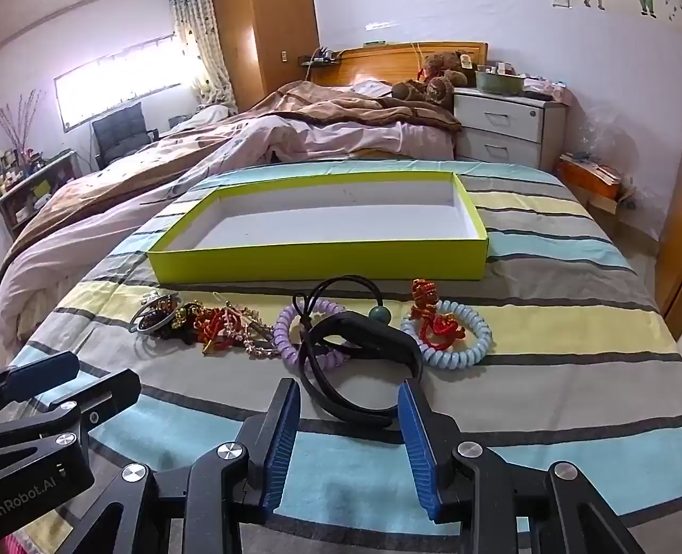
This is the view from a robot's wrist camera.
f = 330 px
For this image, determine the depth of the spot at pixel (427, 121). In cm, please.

118.3 centimeters

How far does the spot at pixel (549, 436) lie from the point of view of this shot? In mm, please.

122 millimeters

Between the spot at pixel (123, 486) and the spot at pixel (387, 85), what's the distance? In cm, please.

205.5 centimeters

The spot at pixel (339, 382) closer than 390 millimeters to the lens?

yes

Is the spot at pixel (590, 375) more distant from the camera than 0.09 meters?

yes

